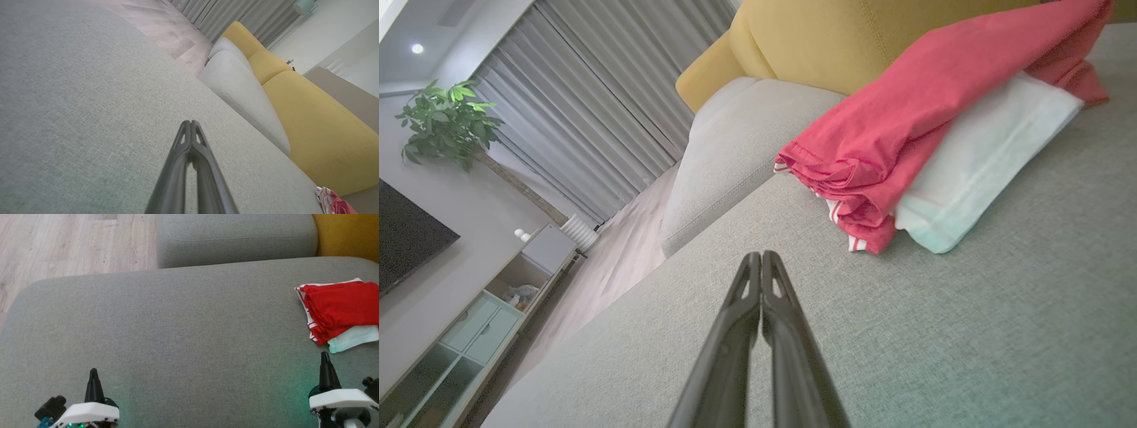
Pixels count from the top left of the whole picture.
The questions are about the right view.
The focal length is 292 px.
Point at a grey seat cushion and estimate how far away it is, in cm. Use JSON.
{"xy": [639, 337], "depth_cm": 31.0}
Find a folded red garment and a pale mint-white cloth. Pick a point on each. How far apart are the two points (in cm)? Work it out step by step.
Folded red garment: pixel (911, 113), depth: about 18.8 cm
Pale mint-white cloth: pixel (970, 172), depth: about 17.5 cm
Difference across the image: about 5.1 cm
Depth difference = 18.8 - 17.5 = 1.3 cm
Total distance = sqrt(difference across the image^2 + depth difference^2) = sqrt(5.1^2 + 1.3^2) = 5.3 cm
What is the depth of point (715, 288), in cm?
28.2
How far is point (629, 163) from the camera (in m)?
3.570
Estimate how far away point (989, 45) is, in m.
0.184
